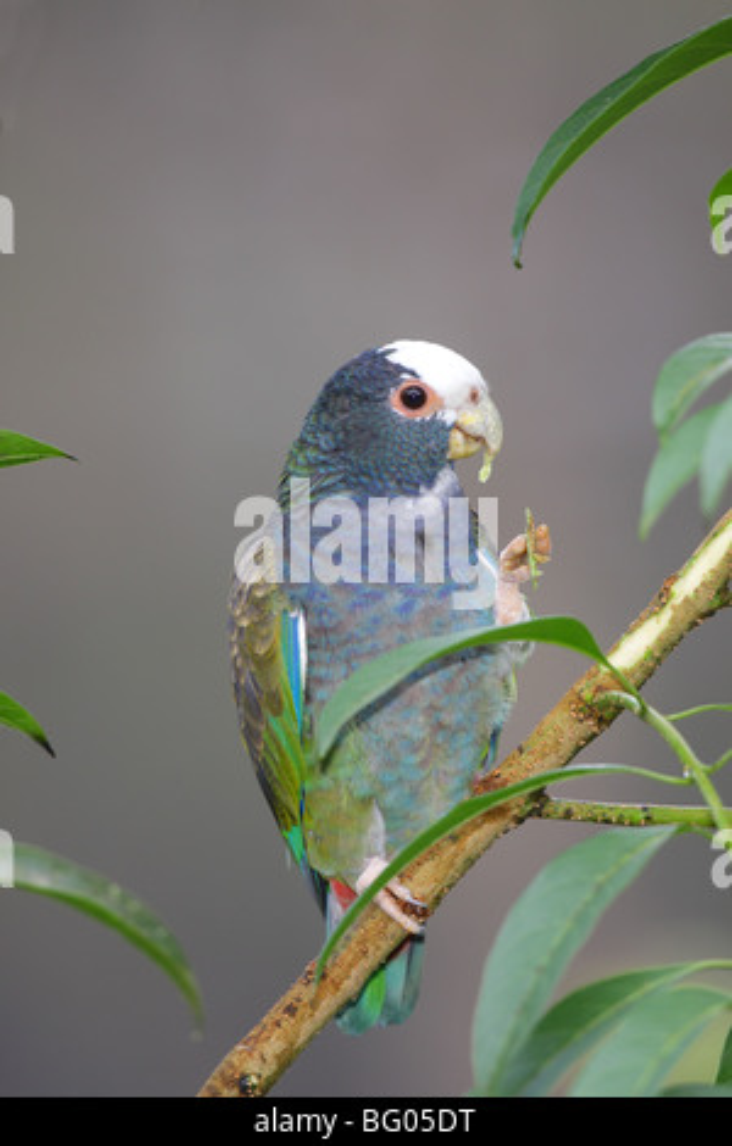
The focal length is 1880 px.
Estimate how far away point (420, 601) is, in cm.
73.2
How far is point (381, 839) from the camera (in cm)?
73.9
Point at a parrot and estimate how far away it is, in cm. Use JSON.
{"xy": [362, 622], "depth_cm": 73.3}
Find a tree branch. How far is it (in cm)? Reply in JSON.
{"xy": [623, 813], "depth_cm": 53.5}
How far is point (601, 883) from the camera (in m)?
0.475
